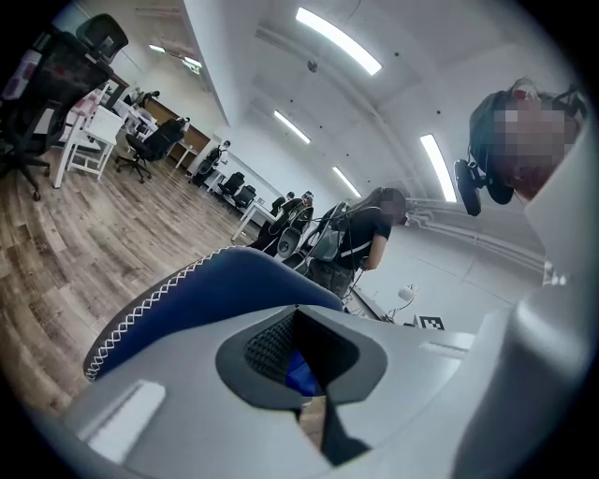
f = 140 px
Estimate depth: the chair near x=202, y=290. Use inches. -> about 5.0 in
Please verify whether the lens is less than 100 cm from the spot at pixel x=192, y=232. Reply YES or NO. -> NO
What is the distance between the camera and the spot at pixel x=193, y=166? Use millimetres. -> about 4105 mm
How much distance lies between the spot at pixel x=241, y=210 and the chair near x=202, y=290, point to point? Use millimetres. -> about 5105 mm
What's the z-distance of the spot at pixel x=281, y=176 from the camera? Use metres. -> about 4.857 m
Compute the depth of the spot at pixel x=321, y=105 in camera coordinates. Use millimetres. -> about 2627 mm
